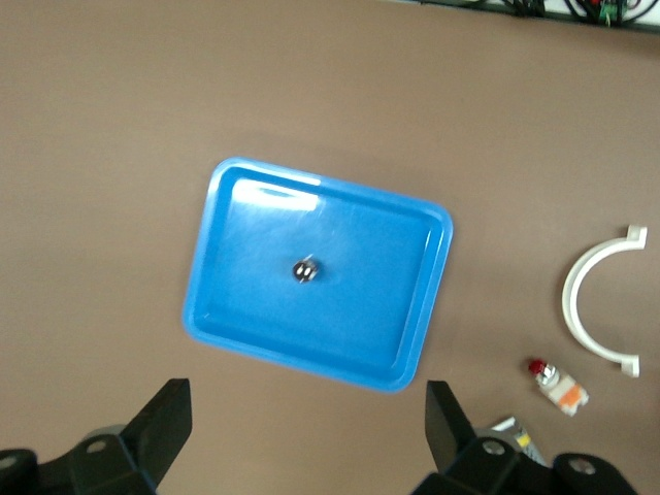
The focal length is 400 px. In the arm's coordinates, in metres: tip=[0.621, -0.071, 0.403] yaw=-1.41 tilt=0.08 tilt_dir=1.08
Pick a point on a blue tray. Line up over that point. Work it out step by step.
Blue tray: pixel (352, 324)
Spot straight below the gripper: (346, 285)
Error right in the picture ≈ 0.007 m
Error up in the picture ≈ -0.057 m
Picture right, in the arm's axes = (cos(yaw), sin(yaw)) = (cos(-1.41), sin(-1.41)) = (0.160, -0.987)
Picture up, in the arm's axes = (-sin(yaw), cos(yaw)) = (0.987, 0.160)
Move = error right × picture right + error up × picture up = 0.007 × (0.160, -0.987) + (-0.057) × (0.987, 0.160) = (-0.055, -0.016) m
Target = tip + move = (0.621, -0.071) + (-0.055, -0.016) = (0.566, -0.087) m
Distance to move = √((-0.055)² + (-0.016)²) = 0.057 m
Lined up before the move (within 0.02 m)? 0.057 ≥ 0.02, so no
